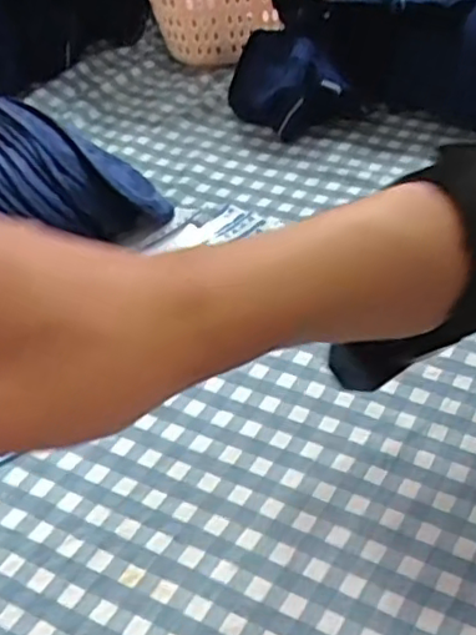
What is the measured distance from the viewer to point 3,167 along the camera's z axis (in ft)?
1.572

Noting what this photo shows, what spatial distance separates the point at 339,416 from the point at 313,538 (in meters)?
0.079

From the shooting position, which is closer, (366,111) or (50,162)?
(50,162)

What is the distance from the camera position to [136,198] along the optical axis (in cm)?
51.8

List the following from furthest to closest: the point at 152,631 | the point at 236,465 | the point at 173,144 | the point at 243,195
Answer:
the point at 173,144 → the point at 243,195 → the point at 236,465 → the point at 152,631

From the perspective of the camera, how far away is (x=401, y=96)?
0.684 meters

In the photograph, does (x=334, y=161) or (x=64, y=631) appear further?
(x=334, y=161)

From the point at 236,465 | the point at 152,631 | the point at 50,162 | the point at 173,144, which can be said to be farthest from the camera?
the point at 173,144

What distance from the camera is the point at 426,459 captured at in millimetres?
366

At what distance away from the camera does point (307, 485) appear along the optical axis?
14.28 inches

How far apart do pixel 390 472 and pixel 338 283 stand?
0.146 meters

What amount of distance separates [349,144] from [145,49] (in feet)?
0.956

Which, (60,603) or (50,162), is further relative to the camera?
(50,162)

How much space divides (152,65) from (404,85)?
0.258 meters

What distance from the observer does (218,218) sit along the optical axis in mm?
544

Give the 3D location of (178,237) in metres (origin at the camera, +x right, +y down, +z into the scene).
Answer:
(-0.041, -0.056, 0.535)

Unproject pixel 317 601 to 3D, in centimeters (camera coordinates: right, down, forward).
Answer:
(3.6, 12.8, 31.4)

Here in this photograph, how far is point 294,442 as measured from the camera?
38.5 cm

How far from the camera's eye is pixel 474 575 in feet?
1.026

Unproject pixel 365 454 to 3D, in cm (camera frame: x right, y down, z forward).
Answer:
(6.8, 7.3, 37.3)

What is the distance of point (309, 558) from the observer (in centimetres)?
33.0

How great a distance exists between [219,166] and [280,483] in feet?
1.060

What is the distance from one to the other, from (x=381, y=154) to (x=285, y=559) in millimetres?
377
